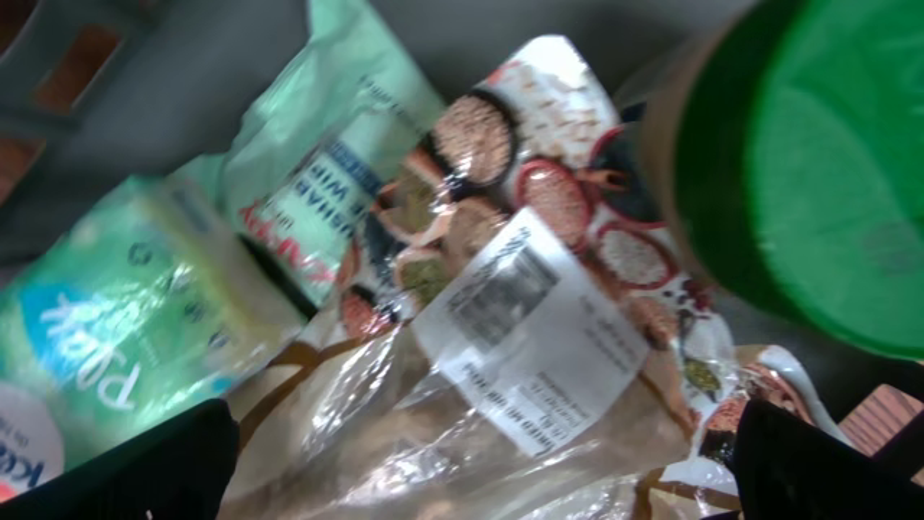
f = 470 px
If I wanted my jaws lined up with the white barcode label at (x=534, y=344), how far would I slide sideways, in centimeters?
1.7 cm right
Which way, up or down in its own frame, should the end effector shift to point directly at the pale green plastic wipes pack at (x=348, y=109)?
up
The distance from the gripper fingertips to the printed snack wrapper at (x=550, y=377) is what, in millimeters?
26 mm
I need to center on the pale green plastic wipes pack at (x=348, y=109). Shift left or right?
left
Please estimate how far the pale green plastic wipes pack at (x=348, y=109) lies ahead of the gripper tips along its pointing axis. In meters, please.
0.056 m
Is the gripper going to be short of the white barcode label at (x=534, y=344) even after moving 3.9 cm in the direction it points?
no
